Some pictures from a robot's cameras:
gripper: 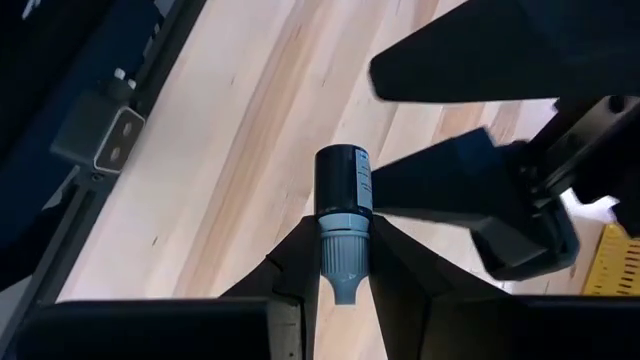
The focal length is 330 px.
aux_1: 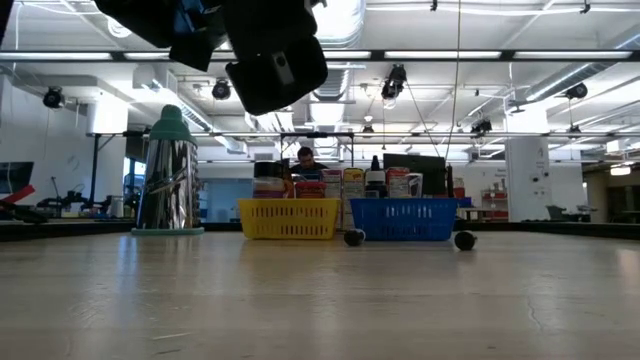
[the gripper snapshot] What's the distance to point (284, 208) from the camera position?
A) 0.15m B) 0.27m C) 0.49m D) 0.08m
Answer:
B)
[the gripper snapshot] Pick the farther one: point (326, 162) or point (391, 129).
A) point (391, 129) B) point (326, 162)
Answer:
A)
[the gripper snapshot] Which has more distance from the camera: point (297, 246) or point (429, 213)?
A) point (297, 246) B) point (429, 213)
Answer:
B)
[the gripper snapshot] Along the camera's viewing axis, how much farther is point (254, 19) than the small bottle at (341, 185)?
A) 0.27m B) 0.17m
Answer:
B)
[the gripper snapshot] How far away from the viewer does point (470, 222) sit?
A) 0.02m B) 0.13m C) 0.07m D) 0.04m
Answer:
B)
